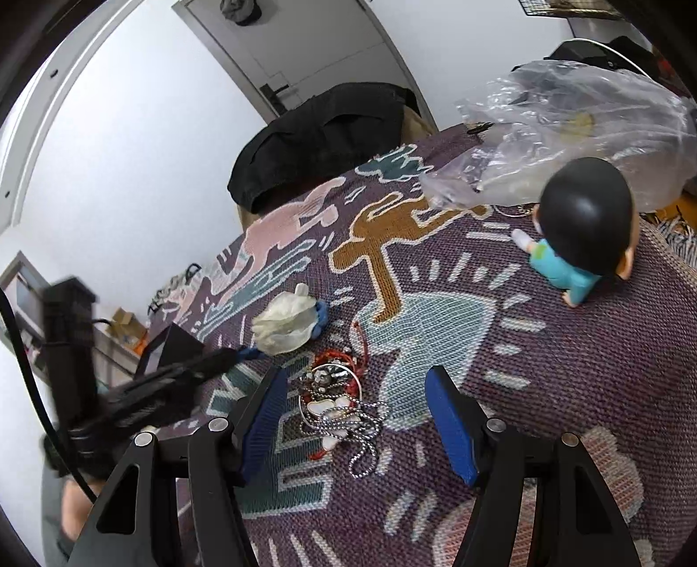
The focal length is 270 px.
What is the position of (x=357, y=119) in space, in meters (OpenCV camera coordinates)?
(0.018, -0.356, 0.514)

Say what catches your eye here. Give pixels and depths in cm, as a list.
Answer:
- patterned blanket [570,351]: 11.5 cm

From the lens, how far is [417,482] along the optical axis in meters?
0.115

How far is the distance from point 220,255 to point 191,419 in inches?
12.74

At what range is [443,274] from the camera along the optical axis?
20.8 cm

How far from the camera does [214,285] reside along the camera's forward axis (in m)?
0.472

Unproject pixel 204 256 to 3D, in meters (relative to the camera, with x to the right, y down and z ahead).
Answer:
(-1.058, -0.210, 1.803)

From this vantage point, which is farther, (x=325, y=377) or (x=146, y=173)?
(x=146, y=173)

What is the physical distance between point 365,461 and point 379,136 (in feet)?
1.828

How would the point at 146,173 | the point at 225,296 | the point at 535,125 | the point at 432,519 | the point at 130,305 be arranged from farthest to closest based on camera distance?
the point at 130,305 > the point at 146,173 > the point at 225,296 > the point at 535,125 > the point at 432,519

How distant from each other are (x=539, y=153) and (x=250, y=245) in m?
0.439

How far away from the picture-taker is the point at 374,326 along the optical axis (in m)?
0.211

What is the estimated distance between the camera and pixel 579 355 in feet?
0.359

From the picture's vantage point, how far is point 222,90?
116.3 cm

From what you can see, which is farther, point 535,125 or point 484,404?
point 535,125

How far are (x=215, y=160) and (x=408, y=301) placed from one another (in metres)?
1.684

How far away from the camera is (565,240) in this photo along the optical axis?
0.343 feet

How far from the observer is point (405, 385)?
163mm
